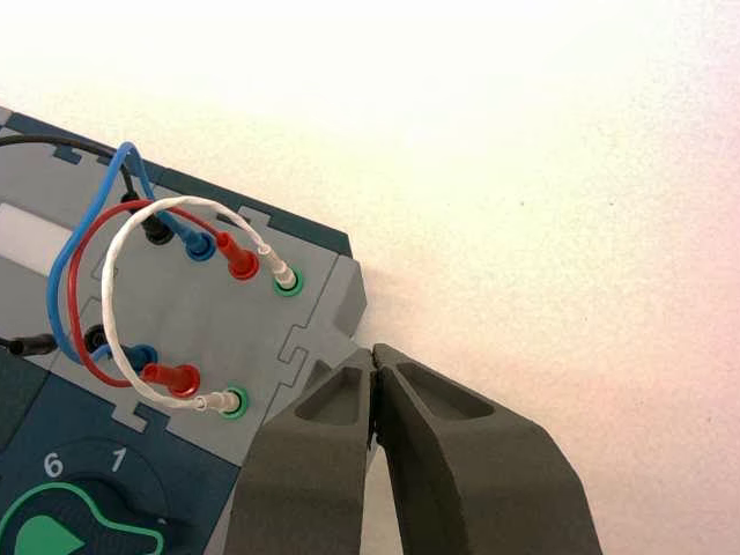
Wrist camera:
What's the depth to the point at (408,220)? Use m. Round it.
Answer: 0.31m.
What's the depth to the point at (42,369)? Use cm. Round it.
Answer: 20cm.
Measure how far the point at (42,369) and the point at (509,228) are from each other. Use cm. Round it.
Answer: 26cm.
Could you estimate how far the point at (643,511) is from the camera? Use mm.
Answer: 254mm.
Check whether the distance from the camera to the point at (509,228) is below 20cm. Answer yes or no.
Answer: No.
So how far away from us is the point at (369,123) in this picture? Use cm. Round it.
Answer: 33cm.
